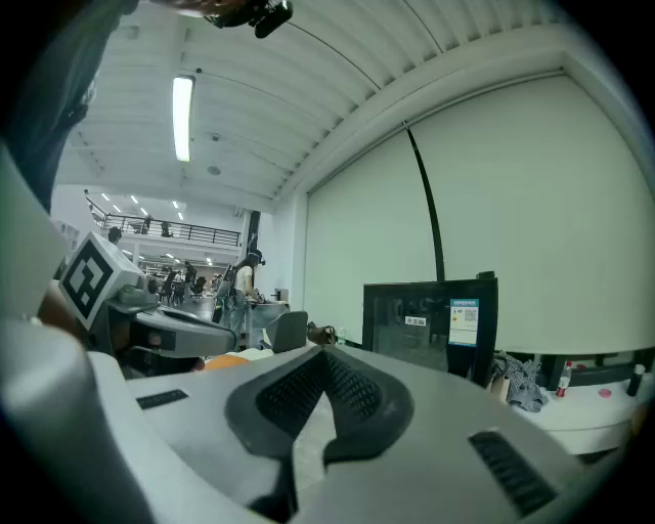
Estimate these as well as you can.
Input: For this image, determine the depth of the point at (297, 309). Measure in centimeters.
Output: 215.2 centimeters.
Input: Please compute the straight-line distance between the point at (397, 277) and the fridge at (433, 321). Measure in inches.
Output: 34.4 inches.
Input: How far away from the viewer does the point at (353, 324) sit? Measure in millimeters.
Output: 1431 millimeters.
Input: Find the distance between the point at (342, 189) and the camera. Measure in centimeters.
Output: 180.7 centimeters.
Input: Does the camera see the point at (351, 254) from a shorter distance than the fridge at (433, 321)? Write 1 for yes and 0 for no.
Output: 0
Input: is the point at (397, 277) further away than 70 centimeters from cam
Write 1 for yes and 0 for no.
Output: 1
